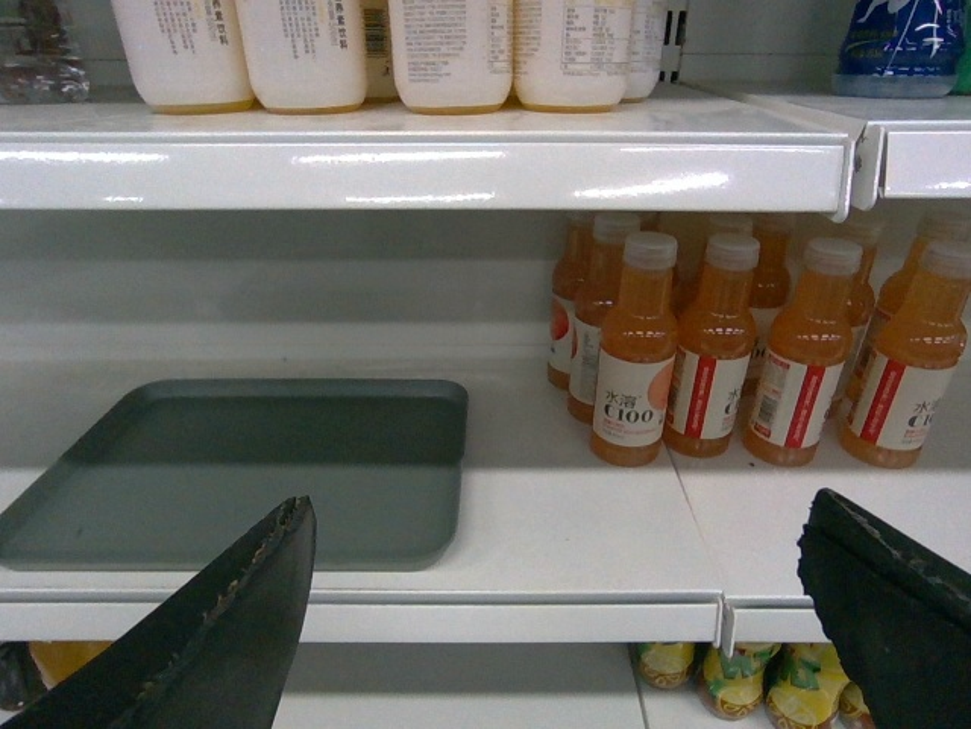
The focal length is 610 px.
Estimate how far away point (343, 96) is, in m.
0.325
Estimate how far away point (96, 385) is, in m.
0.658
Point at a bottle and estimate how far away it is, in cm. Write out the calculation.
Pixel: (810, 337)
Opposite edges: (769, 462), (843, 240)
Apparent size = sqrt((843 - 769)**2 + (462 - 240)**2) = 234 px
Physical size ~ 19.5 cm
Depth = focal length * physical size / apparent size = 610 * 19.5 / 234 = 50.8 cm
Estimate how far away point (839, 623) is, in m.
0.090
